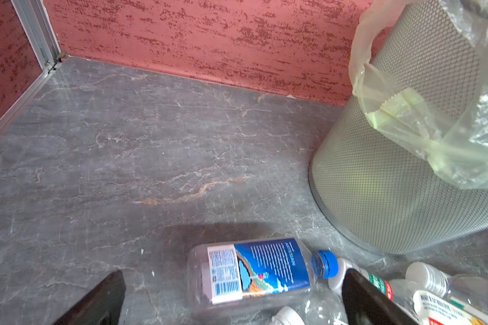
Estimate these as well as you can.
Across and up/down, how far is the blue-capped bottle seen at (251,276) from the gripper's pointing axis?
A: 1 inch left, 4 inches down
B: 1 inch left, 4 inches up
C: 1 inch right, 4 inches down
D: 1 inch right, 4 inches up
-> C
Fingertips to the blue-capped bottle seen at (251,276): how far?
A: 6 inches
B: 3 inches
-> A
